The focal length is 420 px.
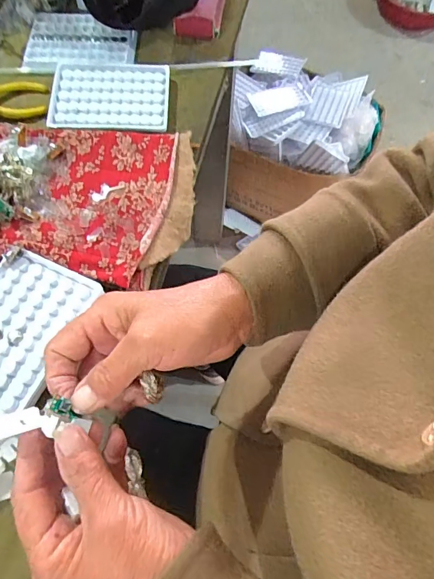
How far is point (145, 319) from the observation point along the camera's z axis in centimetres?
23.8

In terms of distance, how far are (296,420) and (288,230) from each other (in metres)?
0.123

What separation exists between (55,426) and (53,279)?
0.544 feet

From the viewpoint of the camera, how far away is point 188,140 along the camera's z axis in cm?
43.2

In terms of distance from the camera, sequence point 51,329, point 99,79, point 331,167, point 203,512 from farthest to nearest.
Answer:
point 331,167
point 99,79
point 203,512
point 51,329

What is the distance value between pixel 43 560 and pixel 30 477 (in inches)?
1.63

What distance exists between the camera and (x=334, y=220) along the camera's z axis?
0.274 meters

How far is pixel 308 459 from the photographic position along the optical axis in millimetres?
205

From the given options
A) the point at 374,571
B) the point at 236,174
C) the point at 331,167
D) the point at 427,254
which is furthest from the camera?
the point at 236,174

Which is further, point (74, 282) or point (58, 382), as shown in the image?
point (74, 282)

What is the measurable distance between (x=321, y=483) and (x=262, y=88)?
1020mm

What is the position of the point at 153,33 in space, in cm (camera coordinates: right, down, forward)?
(-7.8, -31.1, 50.7)

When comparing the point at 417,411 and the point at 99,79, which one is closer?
the point at 417,411

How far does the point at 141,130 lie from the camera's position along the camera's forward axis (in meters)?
0.450

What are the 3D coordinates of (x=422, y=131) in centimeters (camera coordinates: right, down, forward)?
(72.2, -55.6, 146.6)

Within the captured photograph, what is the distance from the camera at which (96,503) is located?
217mm

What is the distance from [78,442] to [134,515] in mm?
51

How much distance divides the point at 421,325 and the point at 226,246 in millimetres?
1057

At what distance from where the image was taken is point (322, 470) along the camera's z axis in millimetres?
197

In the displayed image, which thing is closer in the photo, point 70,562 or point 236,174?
point 70,562

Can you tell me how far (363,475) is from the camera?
0.189m

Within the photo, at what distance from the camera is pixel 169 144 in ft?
1.429

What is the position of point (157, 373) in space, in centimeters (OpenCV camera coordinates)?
(-3.5, 4.9, 24.4)
